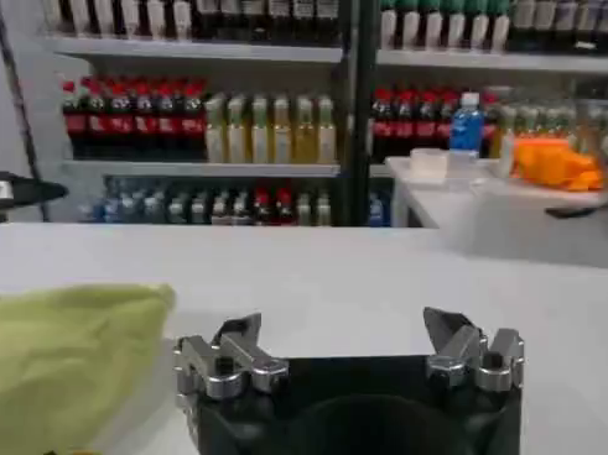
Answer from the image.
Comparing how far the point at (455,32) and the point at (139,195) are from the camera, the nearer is the point at (455,32).
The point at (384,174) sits 1.3 m from the camera.
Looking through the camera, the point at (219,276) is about 0.5 m away.
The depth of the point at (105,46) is 1.3 m.
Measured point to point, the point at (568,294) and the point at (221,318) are 0.4 m apart.
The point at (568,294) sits 0.5 m from the camera.
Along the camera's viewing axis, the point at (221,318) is 0.4 m out.
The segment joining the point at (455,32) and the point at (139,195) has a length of 1.2 m.
